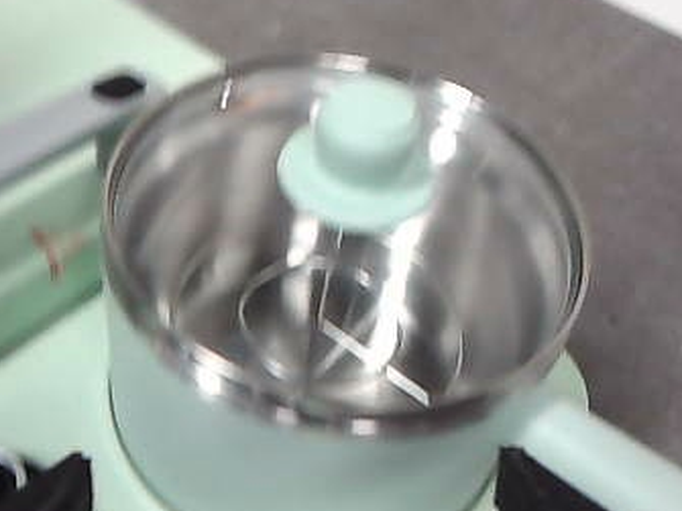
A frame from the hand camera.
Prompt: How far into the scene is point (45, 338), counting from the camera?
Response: 14.0 inches

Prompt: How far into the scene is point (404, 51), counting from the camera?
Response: 25.0 inches

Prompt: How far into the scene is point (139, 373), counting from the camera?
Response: 11.1 inches

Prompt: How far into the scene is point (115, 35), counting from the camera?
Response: 17.5 inches

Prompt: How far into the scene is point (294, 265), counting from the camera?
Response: 12.4 inches

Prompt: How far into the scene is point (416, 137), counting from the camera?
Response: 10.6 inches

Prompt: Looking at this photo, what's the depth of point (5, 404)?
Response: 13.1 inches

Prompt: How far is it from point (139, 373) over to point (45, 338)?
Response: 3.6 inches

